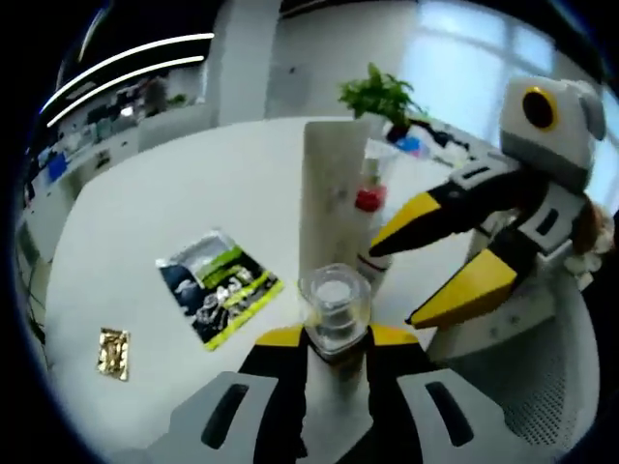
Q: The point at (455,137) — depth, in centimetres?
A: Approximately 113.8 centimetres.
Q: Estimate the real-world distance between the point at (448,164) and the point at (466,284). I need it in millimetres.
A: Estimated: 943 millimetres.
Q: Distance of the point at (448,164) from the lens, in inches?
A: That's 31.0 inches.
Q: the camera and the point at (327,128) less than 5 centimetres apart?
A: nope
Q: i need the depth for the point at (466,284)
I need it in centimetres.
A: Its depth is about 6.7 centimetres.
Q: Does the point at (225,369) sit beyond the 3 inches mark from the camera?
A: yep
